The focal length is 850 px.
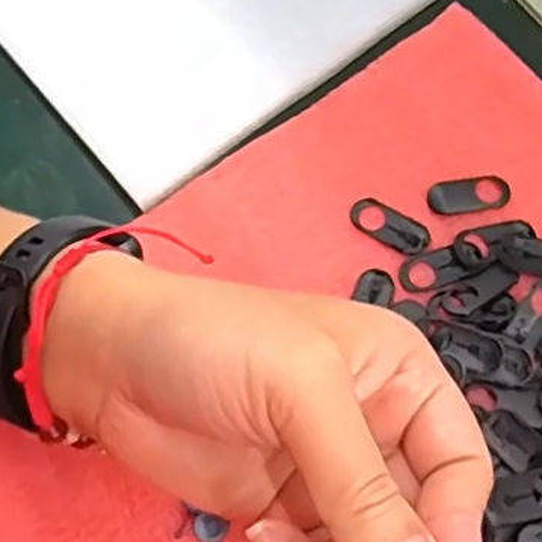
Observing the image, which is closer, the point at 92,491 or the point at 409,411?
the point at 409,411

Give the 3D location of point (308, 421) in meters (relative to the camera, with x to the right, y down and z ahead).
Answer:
(0.009, 0.034, 0.202)

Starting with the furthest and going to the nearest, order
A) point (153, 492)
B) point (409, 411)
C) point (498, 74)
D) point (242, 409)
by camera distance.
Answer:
point (498, 74) > point (153, 492) > point (409, 411) > point (242, 409)

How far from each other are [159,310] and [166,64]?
0.530ft

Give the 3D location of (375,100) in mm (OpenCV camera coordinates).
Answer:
(43, -71, 344)

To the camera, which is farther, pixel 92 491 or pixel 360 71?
pixel 360 71

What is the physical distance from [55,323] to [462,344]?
0.443 ft

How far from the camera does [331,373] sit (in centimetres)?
20.4

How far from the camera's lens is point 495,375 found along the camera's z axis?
293 mm

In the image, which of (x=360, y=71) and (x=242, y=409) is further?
(x=360, y=71)

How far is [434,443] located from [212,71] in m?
0.19

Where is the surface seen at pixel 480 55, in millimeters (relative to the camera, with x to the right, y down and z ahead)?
(89, -91, 345)

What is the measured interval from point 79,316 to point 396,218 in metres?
0.13

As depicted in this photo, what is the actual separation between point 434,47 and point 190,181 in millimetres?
119

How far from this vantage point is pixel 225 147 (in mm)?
339

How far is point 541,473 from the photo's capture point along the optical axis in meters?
0.27

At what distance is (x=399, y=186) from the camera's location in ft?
1.07

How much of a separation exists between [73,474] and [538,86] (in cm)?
22.8

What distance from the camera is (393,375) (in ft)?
0.76

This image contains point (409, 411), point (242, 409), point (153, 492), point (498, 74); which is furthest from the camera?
point (498, 74)

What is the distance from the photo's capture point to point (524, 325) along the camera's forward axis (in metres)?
0.30

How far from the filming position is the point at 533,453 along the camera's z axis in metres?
0.28

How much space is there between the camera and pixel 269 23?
1.175ft
